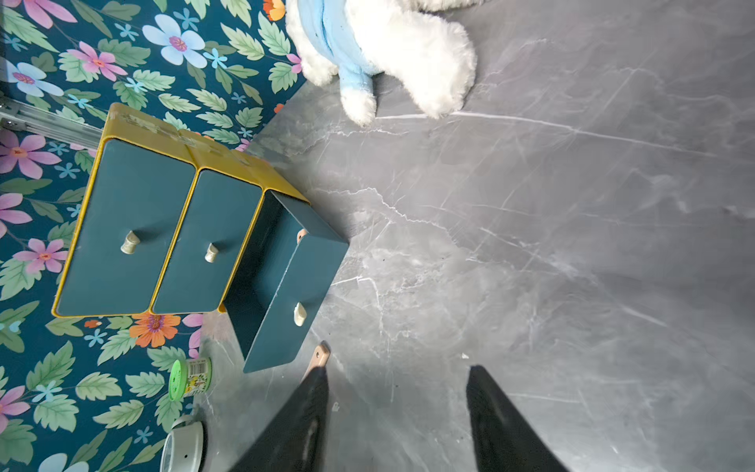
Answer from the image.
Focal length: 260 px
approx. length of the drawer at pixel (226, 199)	0.182 metres.
